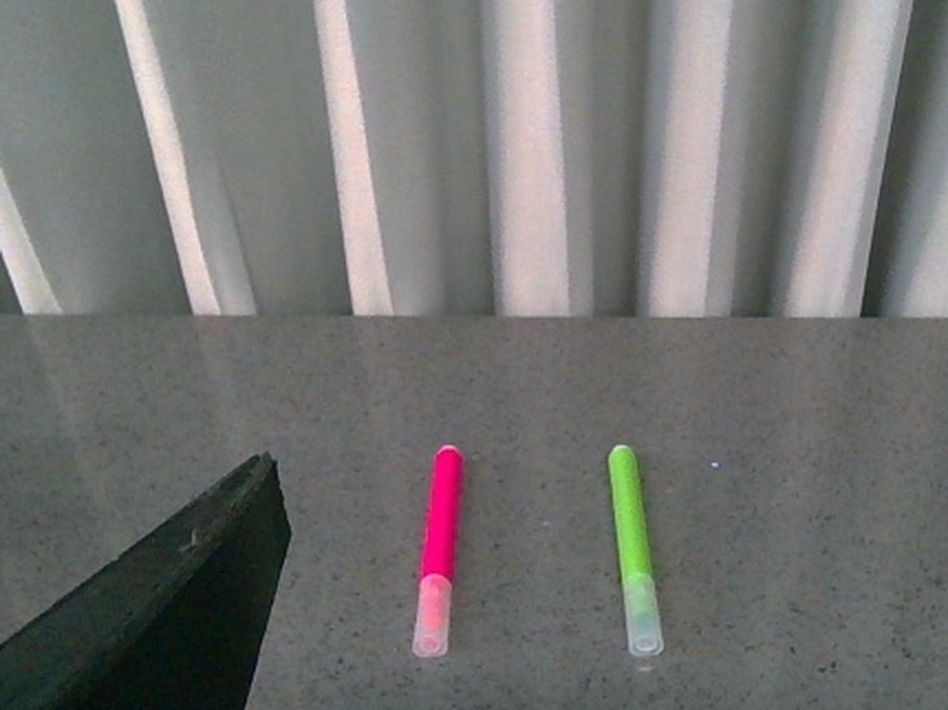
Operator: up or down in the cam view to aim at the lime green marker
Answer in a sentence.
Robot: Go down to aim at the lime green marker.
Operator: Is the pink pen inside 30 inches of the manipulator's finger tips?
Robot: yes
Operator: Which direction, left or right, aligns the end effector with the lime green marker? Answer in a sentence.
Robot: That's right.
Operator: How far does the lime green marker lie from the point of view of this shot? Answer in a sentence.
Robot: I'd say 17.0 inches.
